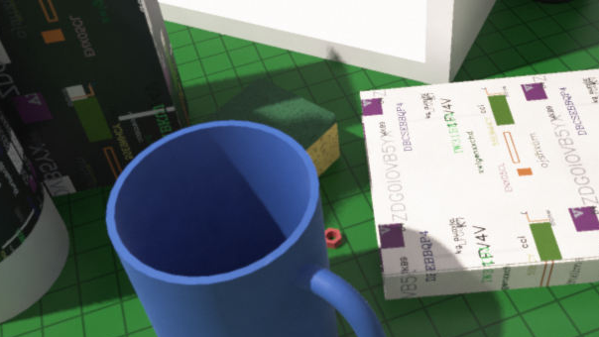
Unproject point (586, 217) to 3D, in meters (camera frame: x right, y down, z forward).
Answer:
(0.146, 0.025, 0.357)

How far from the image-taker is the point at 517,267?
344mm

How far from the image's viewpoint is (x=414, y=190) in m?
0.381

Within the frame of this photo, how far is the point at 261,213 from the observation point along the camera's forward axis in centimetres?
33.7

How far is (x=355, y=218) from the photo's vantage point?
0.399 metres

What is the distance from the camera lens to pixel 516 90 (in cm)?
42.6

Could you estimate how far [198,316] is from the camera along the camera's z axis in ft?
0.849

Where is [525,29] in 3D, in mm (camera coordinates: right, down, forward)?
(162, -100, 500)

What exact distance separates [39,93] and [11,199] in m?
0.064

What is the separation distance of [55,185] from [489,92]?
27.0 cm

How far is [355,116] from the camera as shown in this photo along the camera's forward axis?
45.6 cm

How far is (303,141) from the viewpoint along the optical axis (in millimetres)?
395
